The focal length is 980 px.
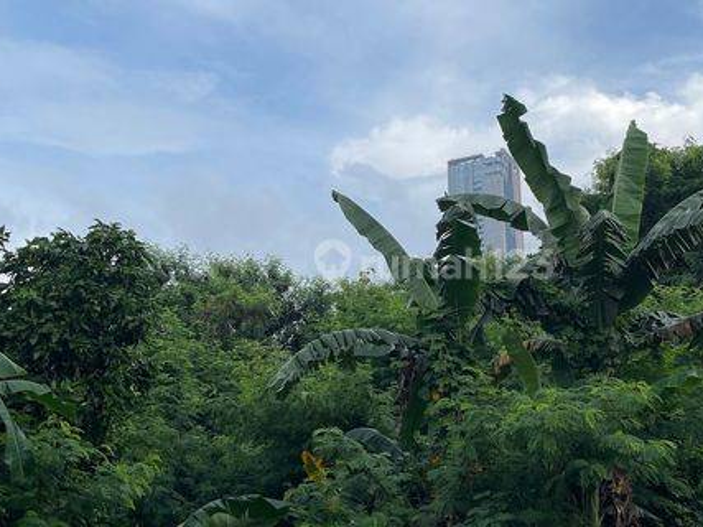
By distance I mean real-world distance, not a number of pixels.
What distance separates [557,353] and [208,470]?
5.51m

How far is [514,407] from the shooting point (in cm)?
865

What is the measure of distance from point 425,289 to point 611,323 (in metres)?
2.14

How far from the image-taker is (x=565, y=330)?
10884 millimetres

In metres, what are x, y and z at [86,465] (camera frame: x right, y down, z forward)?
(-2.69, 2.06, 10.26)

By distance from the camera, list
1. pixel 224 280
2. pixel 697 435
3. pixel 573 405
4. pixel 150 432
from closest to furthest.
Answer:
pixel 573 405 → pixel 697 435 → pixel 150 432 → pixel 224 280

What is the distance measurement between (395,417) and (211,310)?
11.5 m

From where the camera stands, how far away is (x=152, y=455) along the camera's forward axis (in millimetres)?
11113

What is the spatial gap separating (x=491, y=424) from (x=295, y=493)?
8.21ft

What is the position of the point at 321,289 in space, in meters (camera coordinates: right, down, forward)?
(-0.83, 0.73, 28.20)

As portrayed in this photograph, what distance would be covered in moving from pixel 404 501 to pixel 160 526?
3.97 m

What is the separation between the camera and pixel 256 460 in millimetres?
13838

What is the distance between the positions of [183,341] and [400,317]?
389 cm

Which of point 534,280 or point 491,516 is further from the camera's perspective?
point 534,280

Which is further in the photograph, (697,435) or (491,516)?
(697,435)

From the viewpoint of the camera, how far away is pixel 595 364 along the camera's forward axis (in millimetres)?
10887

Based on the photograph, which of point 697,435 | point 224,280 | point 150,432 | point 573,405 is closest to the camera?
point 573,405

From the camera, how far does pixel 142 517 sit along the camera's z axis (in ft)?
42.0

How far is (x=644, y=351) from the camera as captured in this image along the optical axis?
37.6 feet

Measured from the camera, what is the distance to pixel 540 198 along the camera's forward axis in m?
10.8

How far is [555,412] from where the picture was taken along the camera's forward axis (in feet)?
26.7

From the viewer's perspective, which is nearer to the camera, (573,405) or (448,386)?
(573,405)

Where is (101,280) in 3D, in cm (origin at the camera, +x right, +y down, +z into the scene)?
(-269, 19, 1083)
